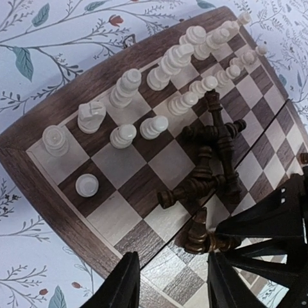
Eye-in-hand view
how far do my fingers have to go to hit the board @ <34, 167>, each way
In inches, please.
3.7 in left, then 0.9 in up, then 1.9 in forward.
